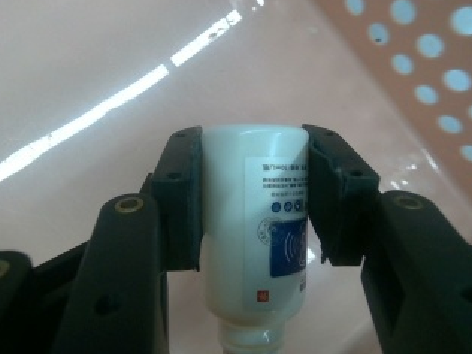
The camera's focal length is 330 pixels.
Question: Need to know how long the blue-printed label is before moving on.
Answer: 44 millimeters

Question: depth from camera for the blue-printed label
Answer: 92 millimeters

